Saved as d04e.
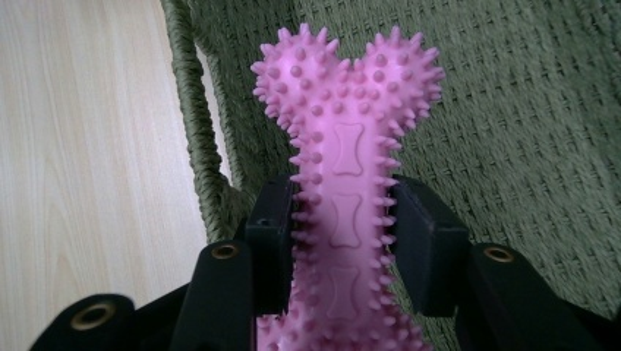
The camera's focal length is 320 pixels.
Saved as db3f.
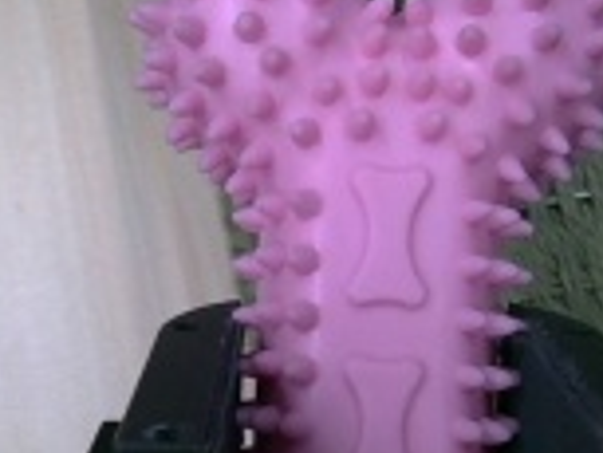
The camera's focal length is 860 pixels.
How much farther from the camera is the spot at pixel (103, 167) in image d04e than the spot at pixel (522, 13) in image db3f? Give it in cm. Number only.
17.5

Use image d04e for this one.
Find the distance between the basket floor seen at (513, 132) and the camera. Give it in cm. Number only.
22.5

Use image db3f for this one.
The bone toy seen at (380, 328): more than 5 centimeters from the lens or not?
Yes.

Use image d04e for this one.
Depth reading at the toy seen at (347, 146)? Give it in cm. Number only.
8.2

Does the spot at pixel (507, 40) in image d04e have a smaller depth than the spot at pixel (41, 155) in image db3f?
Yes.

